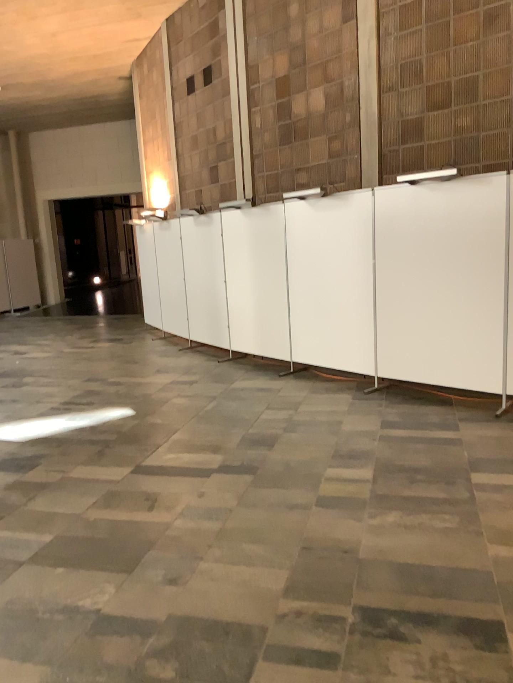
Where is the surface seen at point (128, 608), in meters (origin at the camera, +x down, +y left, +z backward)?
(1.20, 0.55, -2.47)

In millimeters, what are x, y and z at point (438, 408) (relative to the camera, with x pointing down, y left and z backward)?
(641, -1577, -4898)

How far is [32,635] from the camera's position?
2338 millimetres

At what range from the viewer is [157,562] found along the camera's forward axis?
2.81m

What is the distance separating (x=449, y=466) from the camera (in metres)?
3.71

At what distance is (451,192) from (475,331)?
1.21 metres

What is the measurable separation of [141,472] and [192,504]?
670 millimetres

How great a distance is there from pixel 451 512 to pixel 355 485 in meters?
0.61

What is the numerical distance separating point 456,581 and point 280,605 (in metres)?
0.80

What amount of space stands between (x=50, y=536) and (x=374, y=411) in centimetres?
284

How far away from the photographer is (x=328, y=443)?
14.0 feet

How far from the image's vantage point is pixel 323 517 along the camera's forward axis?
3166mm

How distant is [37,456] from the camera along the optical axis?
4.36 meters

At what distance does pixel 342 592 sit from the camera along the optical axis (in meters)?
2.48

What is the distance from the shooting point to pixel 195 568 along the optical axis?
2.75m

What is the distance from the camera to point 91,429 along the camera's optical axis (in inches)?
192

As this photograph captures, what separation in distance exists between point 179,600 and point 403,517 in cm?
131

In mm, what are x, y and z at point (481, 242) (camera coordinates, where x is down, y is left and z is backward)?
(-761, -1880, -4734)
